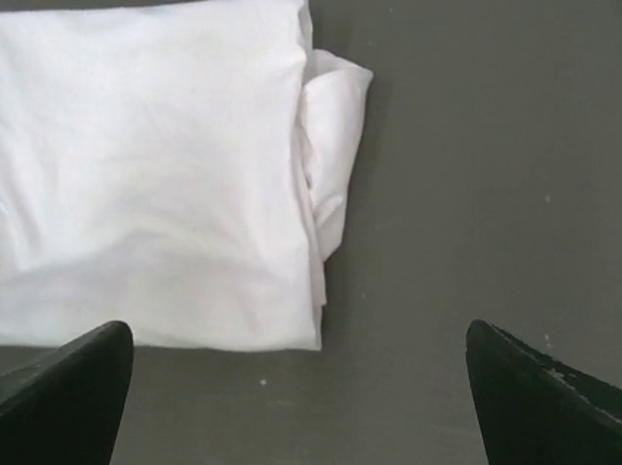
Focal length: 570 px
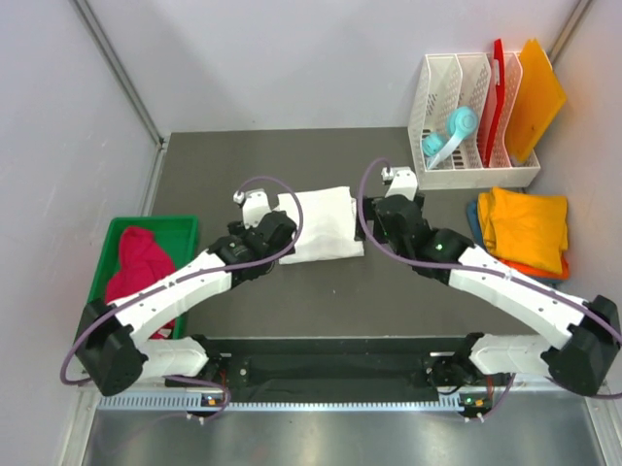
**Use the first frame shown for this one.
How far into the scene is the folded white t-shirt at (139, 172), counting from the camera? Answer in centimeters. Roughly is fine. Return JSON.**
{"result_cm": 35}

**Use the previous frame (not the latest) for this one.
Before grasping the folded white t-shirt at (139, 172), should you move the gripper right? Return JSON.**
{"result": false}

